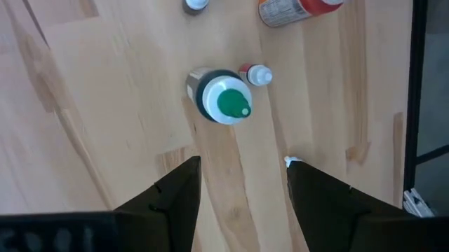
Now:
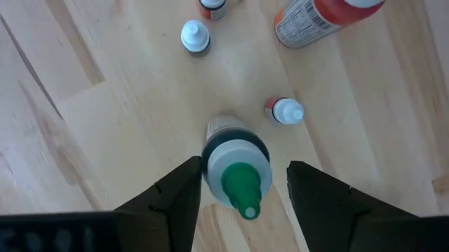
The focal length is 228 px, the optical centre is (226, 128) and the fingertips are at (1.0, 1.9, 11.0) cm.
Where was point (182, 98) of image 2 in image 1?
[171, 48]
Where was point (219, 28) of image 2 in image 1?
out of view
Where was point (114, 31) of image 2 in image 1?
out of view
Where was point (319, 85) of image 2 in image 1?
[283, 61]
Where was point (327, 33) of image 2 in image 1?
[300, 18]
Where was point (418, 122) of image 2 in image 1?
[345, 104]
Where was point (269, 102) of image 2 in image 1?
[245, 66]
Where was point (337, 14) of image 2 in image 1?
[311, 4]
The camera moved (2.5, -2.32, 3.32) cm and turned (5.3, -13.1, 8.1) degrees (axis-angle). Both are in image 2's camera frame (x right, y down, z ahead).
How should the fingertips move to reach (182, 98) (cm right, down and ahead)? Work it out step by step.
Same point in image 1: (171, 48)
Lens distortion: small
Without the rotation = (171, 48) rotated by (-5.3, 13.1, -8.1) degrees = (216, 78)
Disparity in x = 216 − 182 = 34 px
Pixels from centre = 216 − 226 = -10 px
Depth = (focal length × move right − pixels from centre × move ahead) ÷ disparity = (228 × 2.5 − (-10) × 3.32) ÷ 34 = (570 − (-33.2)) ÷ 34 = 603.2 ÷ 34 = 17.7 cm
Right of the camera = (x − centre x) × depth ÷ focal length = (182 − 226) × 17.7 ÷ 228 = -3.4 cm
Down from the camera = (y − centre y) × depth ÷ focal length = (98 − 128) × 17.7 ÷ 228 = -2.3 cm
From the fingertips = (right, down, depth) − fingertips = (-3.4, -2.3, 17.7) − (1.0, 1.9, 11.0) = (-4.4, -4.2, 6.7) cm
Between the fingers? no
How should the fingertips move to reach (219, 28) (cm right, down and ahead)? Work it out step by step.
Same point in image 1: out of view, so can't triangulate
Depth ≈ 17.3 cm
Right of the camera = (x − centre x) × depth ÷ focal length = (219 − 226) × 17.3 ÷ 228 = -0.5 cm
Down from the camera = (y − centre y) × depth ÷ focal length = (28 − 128) × 17.3 ÷ 228 = -7.6 cm
From the fingertips = (right, down, depth) − fingertips = (-0.5, -7.6, 17.3) − (1.0, 1.9, 11.0) = (-1.5, -9.5, 6.3) cm
Between the fingers? no
